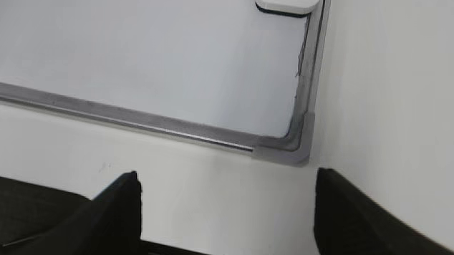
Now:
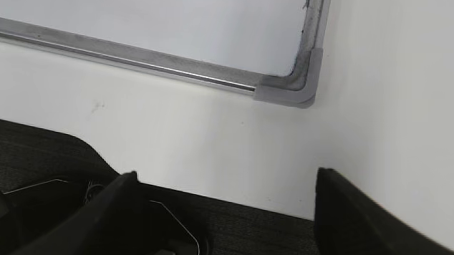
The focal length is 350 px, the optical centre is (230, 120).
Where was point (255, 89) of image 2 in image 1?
[253, 149]
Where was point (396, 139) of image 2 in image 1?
[388, 197]
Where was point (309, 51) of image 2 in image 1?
[302, 115]
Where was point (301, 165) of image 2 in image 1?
[299, 223]
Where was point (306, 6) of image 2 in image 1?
[298, 74]
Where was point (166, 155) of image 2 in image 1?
[169, 213]
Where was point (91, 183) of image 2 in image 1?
hidden
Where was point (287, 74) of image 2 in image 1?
[283, 136]
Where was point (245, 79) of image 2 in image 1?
[243, 141]
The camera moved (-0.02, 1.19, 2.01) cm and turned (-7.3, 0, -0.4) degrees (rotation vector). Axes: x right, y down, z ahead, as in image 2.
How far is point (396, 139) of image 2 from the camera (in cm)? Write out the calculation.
Same point in image 1: (388, 197)
Lens distortion: small
Without the rotation = (388, 197) rotated by (7.3, 0, 0.4) degrees = (385, 152)
Parallax in y = 152 − 139 = 13 px
Pixels from centre = 152 − 120 = 32 px
Depth = (focal length × move down − pixels from centre × move ahead) ÷ parallax = (350 × 1.19 − 32 × 2.01) ÷ 13 = (416.5 − 64.32) ÷ 13 = 352.18 ÷ 13 = 27.1 cm
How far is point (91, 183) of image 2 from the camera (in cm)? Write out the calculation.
Same point in image 1: hidden, so can't triangulate
Depth ≈ 109.1 cm
